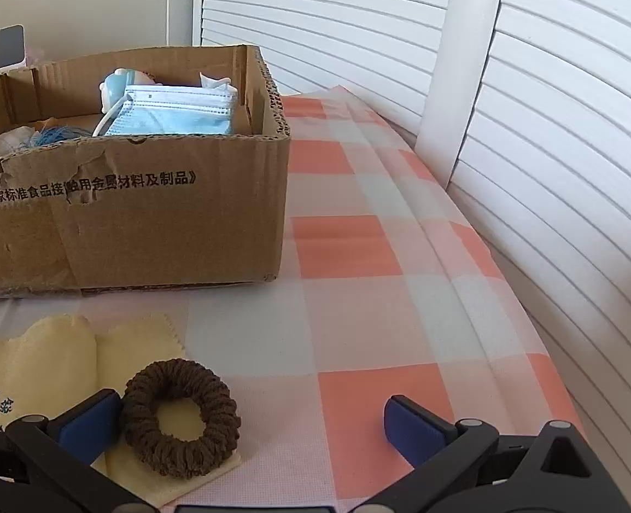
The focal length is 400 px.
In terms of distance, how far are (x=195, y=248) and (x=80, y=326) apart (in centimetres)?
6.1

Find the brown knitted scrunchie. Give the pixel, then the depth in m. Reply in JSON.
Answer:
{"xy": [181, 419], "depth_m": 0.137}

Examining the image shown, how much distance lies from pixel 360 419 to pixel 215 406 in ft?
0.19

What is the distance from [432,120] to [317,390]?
293mm

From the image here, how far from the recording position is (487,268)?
0.24 metres

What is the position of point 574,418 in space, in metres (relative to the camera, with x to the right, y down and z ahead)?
(0.134, 0.075, 0.163)

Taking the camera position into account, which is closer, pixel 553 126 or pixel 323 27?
pixel 553 126

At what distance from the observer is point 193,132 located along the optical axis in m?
0.22

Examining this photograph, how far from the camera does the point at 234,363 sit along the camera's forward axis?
0.535 ft

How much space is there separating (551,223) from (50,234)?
1.091 feet

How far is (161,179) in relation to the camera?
0.15 meters

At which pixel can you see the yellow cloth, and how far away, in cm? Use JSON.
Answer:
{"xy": [39, 370], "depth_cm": 13.0}

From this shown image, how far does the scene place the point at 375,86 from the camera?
0.46m

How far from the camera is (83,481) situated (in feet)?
0.18

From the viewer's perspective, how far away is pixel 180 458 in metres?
0.12

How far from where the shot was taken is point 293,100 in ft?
1.35

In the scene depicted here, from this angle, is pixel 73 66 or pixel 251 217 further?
pixel 73 66

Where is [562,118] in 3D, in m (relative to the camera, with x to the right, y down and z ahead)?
(0.188, -0.107, 0.254)

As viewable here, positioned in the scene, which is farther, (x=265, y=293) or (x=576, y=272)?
(x=576, y=272)
